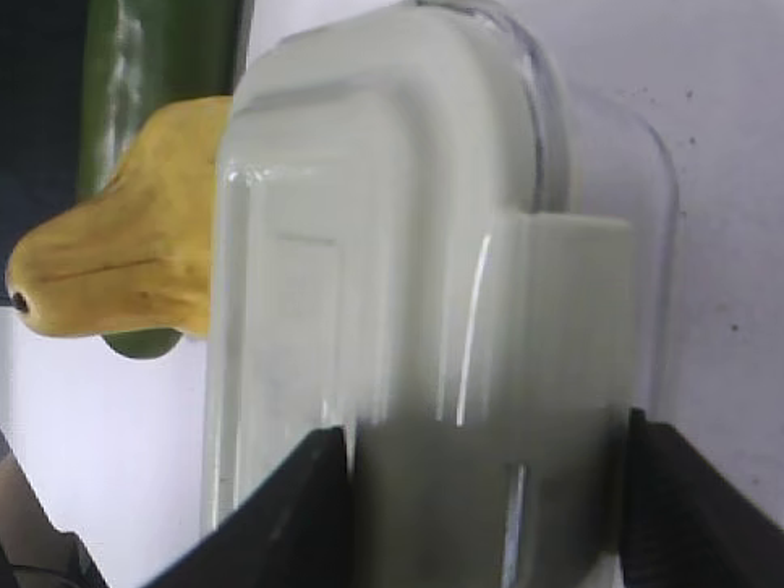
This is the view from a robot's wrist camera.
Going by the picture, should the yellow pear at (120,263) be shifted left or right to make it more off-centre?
left
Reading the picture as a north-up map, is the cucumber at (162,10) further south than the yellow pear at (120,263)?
no
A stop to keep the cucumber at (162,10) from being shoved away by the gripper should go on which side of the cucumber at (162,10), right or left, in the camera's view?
left
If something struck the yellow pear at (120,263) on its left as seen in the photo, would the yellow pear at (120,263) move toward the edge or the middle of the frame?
the middle
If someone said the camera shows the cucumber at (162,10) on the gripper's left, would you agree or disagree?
agree
